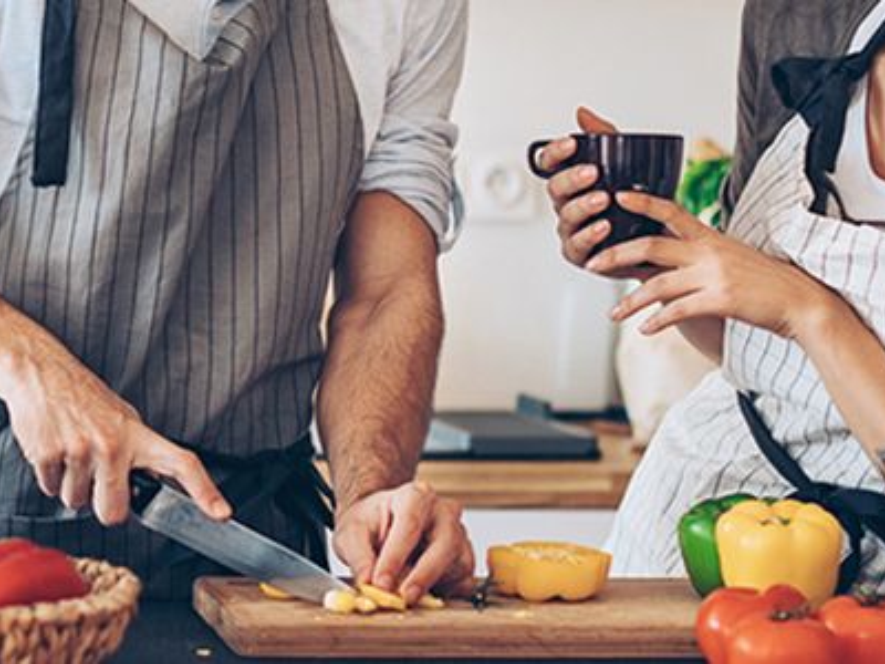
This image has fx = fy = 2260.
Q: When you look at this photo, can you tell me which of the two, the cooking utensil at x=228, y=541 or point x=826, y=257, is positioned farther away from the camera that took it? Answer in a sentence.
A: Between the cooking utensil at x=228, y=541 and point x=826, y=257, the object deeper in the scene is point x=826, y=257.
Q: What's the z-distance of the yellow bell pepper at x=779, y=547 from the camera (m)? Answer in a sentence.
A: The z-distance from the camera to the yellow bell pepper at x=779, y=547 is 1.84 meters.
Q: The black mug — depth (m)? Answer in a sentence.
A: By my estimate, the black mug is 1.90 meters from the camera.
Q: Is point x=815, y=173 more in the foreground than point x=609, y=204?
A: no
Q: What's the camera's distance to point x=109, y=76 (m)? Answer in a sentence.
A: The distance between the camera and point x=109, y=76 comes out to 1.97 meters.
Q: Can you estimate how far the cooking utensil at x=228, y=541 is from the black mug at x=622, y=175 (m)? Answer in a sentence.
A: A straight line from the black mug at x=622, y=175 to the cooking utensil at x=228, y=541 would be 0.45 meters long.
